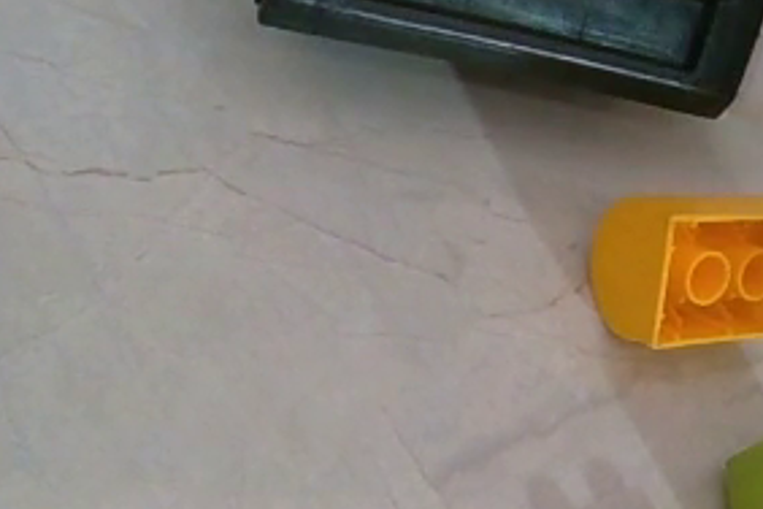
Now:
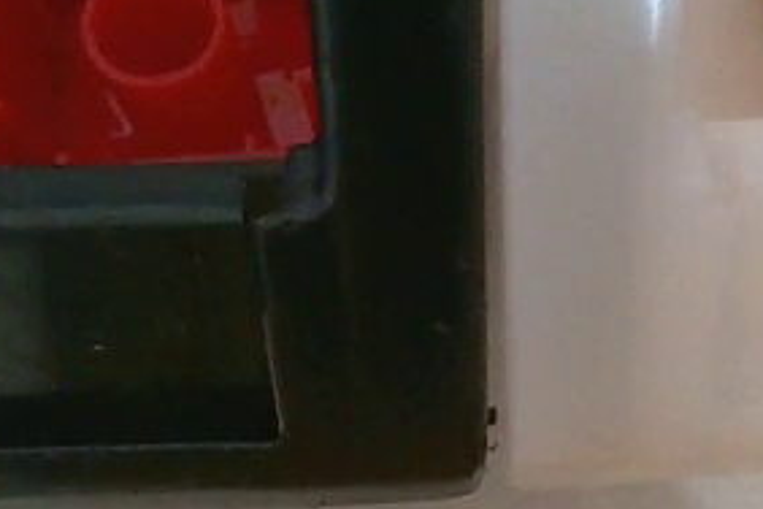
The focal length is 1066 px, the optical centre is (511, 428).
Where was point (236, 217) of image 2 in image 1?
out of view
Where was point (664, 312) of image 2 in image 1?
out of view
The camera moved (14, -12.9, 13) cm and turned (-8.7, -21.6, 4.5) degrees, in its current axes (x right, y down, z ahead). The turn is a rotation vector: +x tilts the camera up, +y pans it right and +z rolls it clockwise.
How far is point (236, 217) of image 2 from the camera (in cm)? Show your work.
Same point in image 1: out of view, so can't triangulate
Depth: about 6.9 cm
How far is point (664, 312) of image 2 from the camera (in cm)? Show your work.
Same point in image 1: out of view, so can't triangulate
Depth: about 7.7 cm
